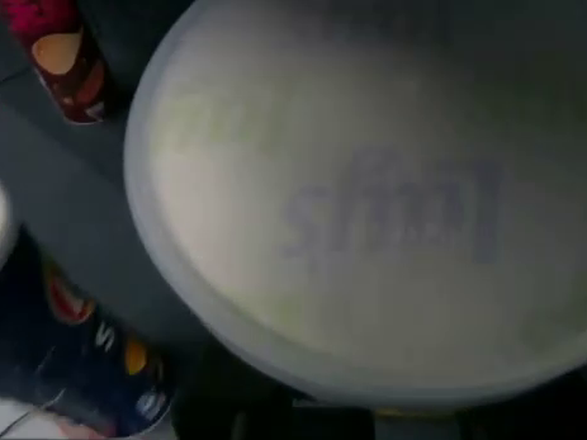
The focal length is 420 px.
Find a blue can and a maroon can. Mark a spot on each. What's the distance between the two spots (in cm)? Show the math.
Blue can: pixel (25, 342), depth ≈ 14.5 cm
Maroon can: pixel (46, 24), depth ≈ 35.1 cm
Offset across the image ≈ 25.3 cm
Depth offset = 35.1 - 14.5 = 20.6 cm
Straight-line distance = sqrt(offset across the image^2 + depth offset^2) = sqrt(25.3^2 + 20.6^2) = 32.6 cm
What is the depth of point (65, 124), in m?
0.449
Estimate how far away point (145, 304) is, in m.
0.330
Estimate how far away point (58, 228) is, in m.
0.371
